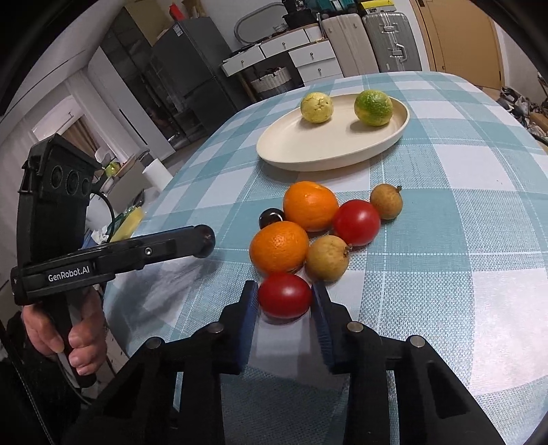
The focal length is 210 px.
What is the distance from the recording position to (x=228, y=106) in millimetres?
1757

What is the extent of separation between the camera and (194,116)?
6.843ft

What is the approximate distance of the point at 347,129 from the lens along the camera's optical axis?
0.779ft

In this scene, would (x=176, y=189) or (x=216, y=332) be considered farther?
(x=176, y=189)

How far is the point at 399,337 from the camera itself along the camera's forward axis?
9.3cm

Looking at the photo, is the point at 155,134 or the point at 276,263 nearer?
the point at 276,263

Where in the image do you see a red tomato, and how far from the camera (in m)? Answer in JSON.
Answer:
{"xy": [285, 294], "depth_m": 0.112}

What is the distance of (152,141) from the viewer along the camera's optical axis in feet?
8.301

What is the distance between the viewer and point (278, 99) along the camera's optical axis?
50.2cm

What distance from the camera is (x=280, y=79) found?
56.67 inches

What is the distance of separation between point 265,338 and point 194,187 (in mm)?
294

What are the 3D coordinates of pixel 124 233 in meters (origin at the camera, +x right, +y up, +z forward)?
(-0.471, 0.011, 0.492)

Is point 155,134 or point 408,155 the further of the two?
point 155,134

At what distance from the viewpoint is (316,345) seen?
0.111 meters

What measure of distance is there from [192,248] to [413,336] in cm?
14.5

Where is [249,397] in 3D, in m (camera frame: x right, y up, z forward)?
(-0.021, -0.100, 0.103)

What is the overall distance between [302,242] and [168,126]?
309.3 centimetres

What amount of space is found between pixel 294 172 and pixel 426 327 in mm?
198
